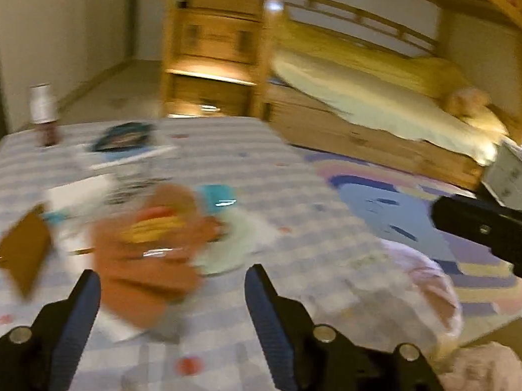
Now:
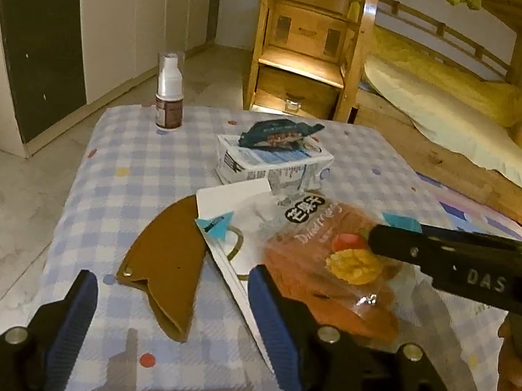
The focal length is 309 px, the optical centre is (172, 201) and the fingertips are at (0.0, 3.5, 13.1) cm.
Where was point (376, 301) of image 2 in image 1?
[165, 256]
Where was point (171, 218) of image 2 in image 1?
[31, 216]
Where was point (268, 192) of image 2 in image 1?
[106, 185]
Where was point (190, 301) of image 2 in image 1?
[34, 273]
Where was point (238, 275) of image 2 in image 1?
[73, 251]
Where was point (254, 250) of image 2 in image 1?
[88, 230]
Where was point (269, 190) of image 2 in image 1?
[106, 183]
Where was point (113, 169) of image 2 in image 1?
out of view
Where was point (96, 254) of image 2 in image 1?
out of view
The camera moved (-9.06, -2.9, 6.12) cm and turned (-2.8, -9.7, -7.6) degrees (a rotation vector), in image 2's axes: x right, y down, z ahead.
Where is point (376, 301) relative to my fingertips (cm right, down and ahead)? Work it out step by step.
Match in image 1: (165, 256)
Lens distortion: too large to triangulate
Estimated depth ≈ 14.4 cm
Right of the camera ≈ 11.9 cm
Down from the camera ≈ 5.8 cm
From the fingertips = (right, down, depth) − fingertips = (11.9, 5.8, 14.4) − (0.0, 3.5, 13.1) = (11.9, 2.3, 1.3) cm
Is that point where the fingertips would close? no
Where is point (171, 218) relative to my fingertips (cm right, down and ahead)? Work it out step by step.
Match in image 1: (31, 216)
Lens distortion: too large to triangulate
Estimated depth ≈ 24.8 cm
Right of the camera = (x − centre x) × depth ÷ focal length = (171 − 172) × 24.8 ÷ 309 = -0.1 cm
Down from the camera = (y − centre y) × depth ÷ focal length = (218 − 201) × 24.8 ÷ 309 = 1.4 cm
From the fingertips = (right, down, depth) − fingertips = (-0.1, 1.4, 24.8) − (0.0, 3.5, 13.1) = (-0.1, -2.1, 11.7) cm
Is that point where the fingertips would close? no
